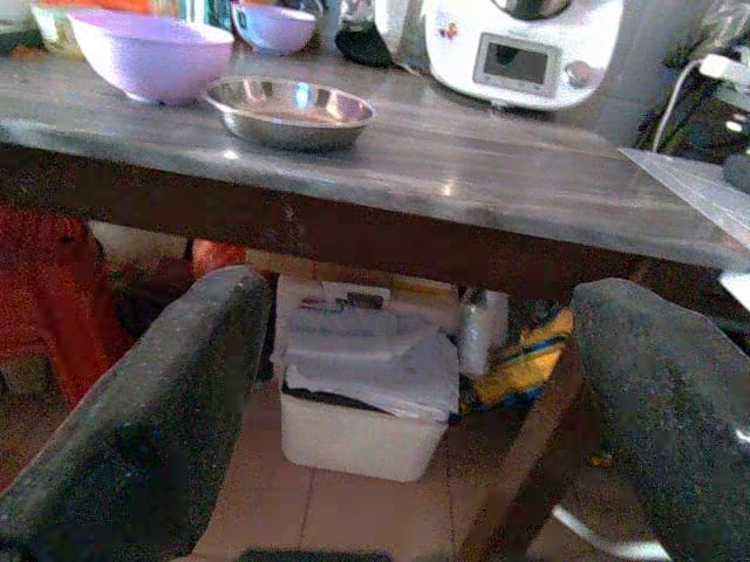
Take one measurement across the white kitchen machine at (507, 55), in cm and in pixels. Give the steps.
Real size: about 26.4 cm
Opposite edges: (429, 55), (611, 55)
Size in the image = 611 - 429 = 182 px
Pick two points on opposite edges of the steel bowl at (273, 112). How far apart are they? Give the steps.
Real size: about 12.7 cm
Opposite edges: (210, 103), (365, 125)
Size in the image = sqrt((365 - 210)^2 + (125 - 103)^2) = 157 px
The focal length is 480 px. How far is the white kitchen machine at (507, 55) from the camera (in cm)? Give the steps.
Depth = focal length * real size / size in the image = 480 * 26.4 / 182 = 69.6 cm
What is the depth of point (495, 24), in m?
0.701
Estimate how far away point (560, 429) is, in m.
0.533
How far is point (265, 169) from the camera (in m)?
0.363
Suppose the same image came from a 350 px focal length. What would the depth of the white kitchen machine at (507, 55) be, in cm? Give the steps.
Depth = focal length * real size / size in the image = 350 * 26.4 / 182 = 50.8 cm
